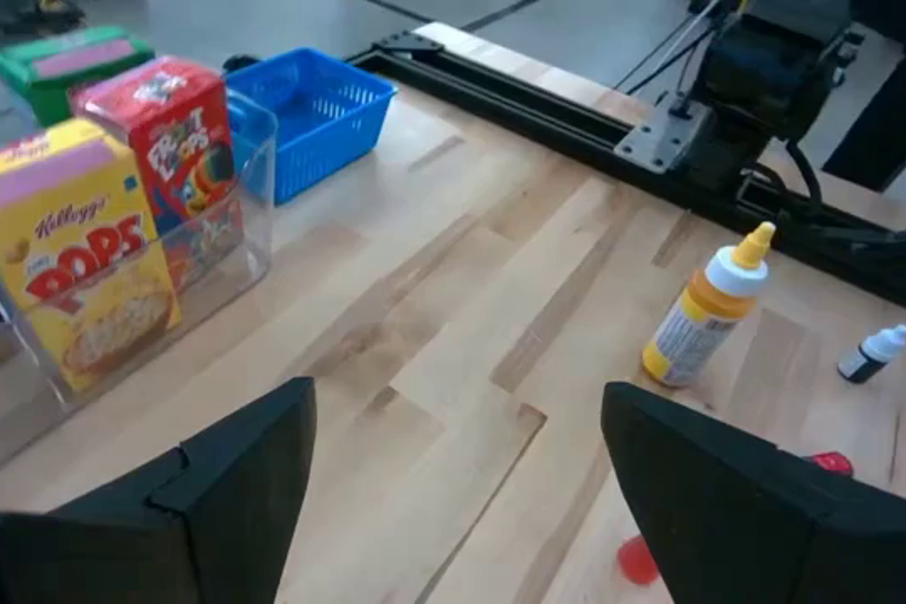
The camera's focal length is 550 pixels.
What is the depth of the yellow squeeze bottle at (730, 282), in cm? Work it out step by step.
Real size ≈ 11.5 cm
Opposite edges: (652, 376), (776, 228)
Size in pixels = √((776 − 652)² + (376 − 228)²) = 193 px
Distance = focal length × real size / size in pixels = 550 × 11.5 / 193 = 32.8 cm
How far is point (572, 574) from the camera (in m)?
0.266
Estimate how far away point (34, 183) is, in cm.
22.5
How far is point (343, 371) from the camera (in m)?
0.333
